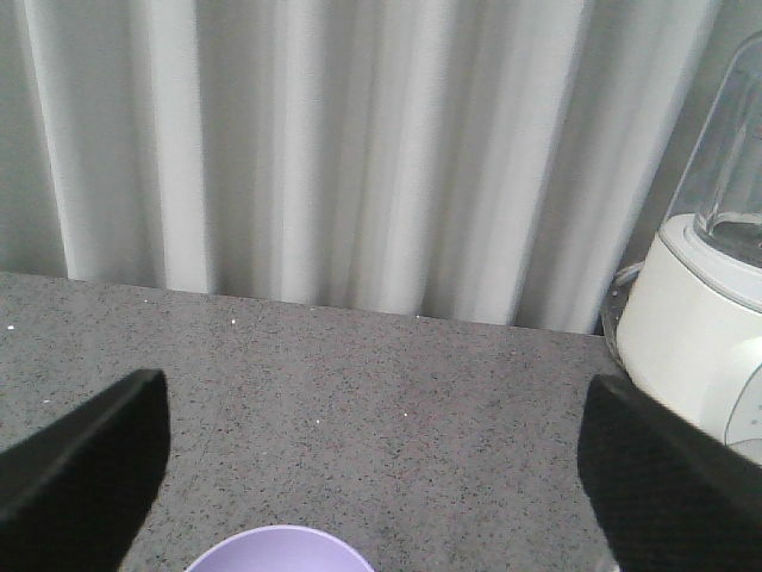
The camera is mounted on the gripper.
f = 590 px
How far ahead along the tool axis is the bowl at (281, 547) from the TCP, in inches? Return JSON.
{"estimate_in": 7.8}
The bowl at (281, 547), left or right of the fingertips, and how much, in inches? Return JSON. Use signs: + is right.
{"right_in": -2.5}
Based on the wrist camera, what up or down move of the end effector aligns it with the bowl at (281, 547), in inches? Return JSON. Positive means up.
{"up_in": -9.5}
